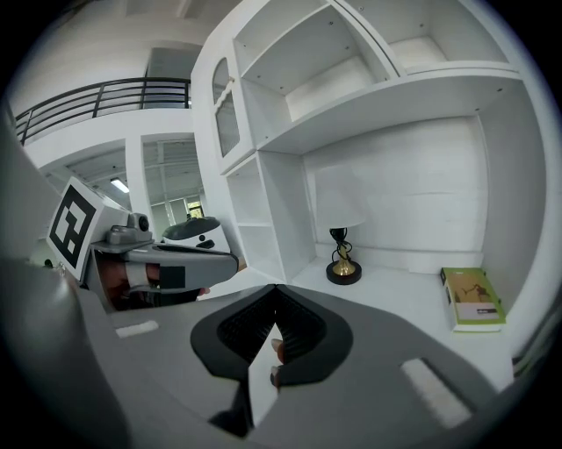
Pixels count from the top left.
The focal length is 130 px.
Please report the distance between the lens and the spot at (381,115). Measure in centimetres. 23.0cm
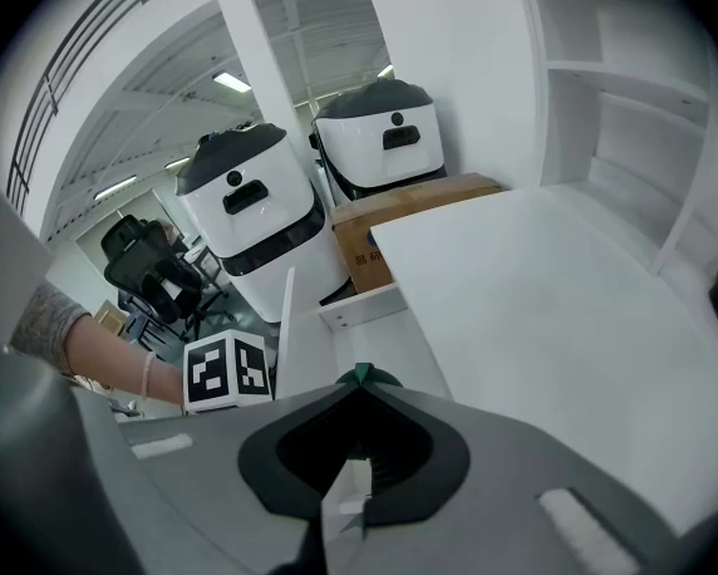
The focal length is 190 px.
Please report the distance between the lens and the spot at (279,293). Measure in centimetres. 86.2cm
